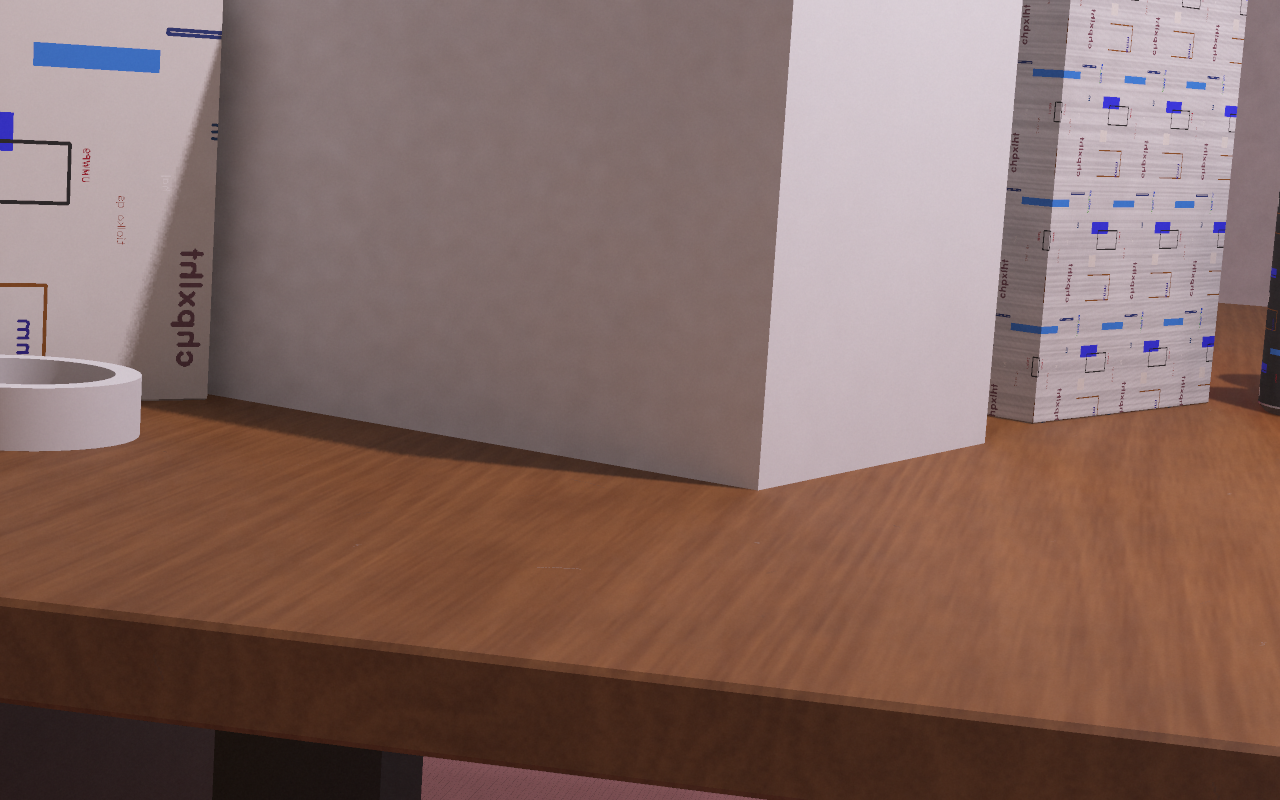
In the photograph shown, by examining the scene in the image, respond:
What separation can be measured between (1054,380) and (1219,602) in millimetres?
407

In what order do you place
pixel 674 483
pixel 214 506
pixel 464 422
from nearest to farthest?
pixel 214 506 < pixel 674 483 < pixel 464 422

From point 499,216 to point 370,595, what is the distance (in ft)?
1.02

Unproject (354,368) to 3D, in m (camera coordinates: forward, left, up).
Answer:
(1.010, 0.123, 0.014)

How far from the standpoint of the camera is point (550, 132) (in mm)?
942

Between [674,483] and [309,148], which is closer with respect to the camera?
[674,483]

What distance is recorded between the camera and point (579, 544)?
77.3 cm

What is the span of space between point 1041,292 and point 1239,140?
3.03 metres

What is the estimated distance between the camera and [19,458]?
0.86 metres

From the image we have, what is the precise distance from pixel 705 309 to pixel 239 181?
25.0 cm

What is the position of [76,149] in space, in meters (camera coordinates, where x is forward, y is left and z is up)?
(0.992, 0.239, 0.106)

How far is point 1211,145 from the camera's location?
1.23 m

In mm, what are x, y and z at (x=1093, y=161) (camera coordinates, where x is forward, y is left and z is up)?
(1147, -222, 117)

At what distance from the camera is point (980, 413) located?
3.470ft

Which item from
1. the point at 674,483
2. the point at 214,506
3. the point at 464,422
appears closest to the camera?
the point at 214,506

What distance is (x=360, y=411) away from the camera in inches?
39.75

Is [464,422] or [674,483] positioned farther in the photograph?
[464,422]

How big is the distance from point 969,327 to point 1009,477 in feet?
0.30

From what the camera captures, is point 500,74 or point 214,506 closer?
point 214,506

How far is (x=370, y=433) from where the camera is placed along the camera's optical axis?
38.47 inches

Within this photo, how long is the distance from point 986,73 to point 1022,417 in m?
0.20

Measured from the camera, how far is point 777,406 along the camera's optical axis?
904mm

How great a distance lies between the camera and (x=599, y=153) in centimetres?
93.0
